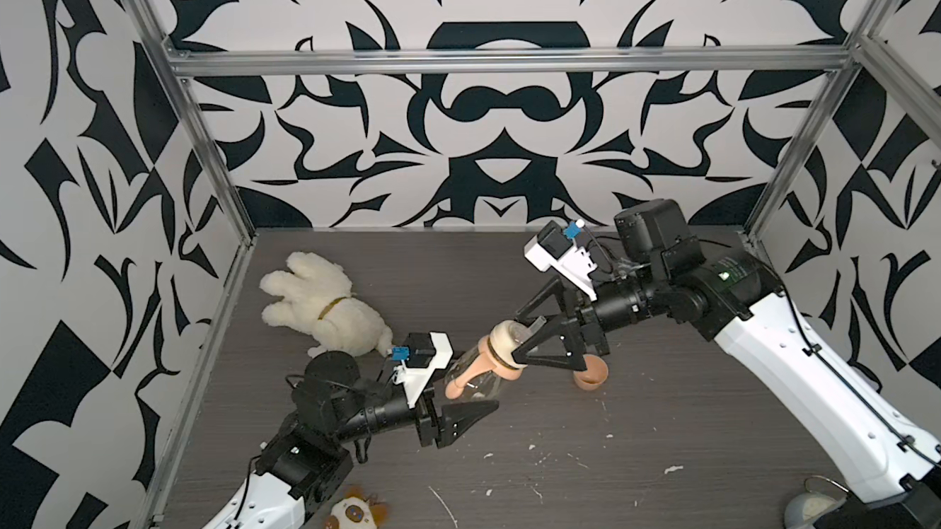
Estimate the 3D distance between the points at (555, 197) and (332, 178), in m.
0.49
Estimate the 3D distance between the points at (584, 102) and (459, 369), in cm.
61.4
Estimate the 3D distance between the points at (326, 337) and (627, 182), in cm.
71.7
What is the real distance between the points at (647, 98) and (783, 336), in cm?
68.9
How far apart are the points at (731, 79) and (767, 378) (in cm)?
71.9
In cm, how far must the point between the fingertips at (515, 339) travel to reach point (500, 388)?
6.8
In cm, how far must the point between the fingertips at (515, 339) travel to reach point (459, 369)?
10.7
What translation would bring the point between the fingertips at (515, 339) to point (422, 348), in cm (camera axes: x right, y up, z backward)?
-10.3, -0.4, 5.7
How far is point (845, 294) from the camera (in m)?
0.97
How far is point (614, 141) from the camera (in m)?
1.10
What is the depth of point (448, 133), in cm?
108.0
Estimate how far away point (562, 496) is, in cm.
86.1
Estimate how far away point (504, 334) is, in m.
0.62
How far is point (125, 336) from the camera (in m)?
0.86
